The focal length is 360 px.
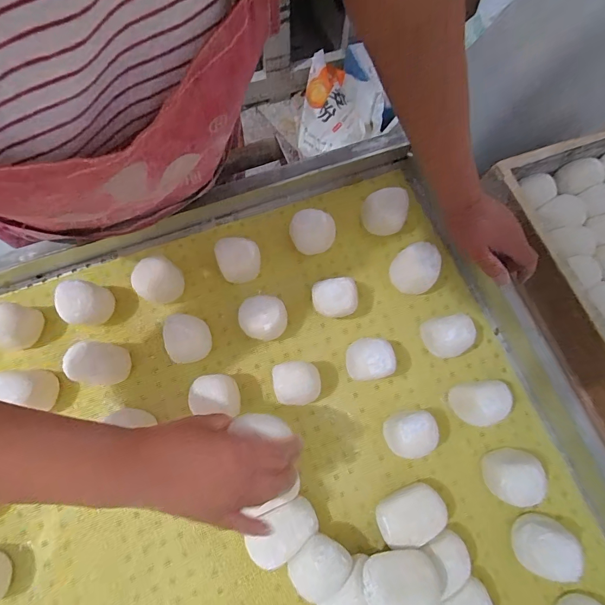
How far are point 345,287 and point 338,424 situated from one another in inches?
6.82

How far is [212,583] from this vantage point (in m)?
0.387

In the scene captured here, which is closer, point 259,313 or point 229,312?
point 259,313

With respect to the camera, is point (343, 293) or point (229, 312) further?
point (229, 312)

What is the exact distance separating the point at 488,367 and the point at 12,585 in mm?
613

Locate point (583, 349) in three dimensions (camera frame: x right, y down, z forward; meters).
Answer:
(0.402, 0.068, 0.515)

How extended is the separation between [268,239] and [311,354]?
17.9 cm

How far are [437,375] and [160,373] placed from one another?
1.175ft

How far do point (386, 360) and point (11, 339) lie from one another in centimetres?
44.2

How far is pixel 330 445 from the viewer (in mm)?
440

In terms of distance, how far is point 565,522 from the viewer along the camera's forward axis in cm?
42.3

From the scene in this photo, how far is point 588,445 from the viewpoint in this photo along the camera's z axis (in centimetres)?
41.6

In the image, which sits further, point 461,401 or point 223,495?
point 461,401

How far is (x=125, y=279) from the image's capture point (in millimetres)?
498

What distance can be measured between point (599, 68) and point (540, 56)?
0.194m

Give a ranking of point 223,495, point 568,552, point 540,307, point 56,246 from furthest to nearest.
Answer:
1. point 540,307
2. point 56,246
3. point 568,552
4. point 223,495

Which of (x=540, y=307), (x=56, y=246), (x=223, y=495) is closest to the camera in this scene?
(x=223, y=495)

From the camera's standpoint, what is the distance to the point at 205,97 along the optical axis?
0.879 feet

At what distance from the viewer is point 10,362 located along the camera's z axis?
44.4 centimetres

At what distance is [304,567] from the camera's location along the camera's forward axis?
358 millimetres

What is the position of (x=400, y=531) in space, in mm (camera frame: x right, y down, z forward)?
(104, 245, 377)

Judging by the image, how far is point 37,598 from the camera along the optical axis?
375 mm

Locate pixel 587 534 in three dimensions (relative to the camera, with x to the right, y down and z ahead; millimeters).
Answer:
(332, 271, 414)
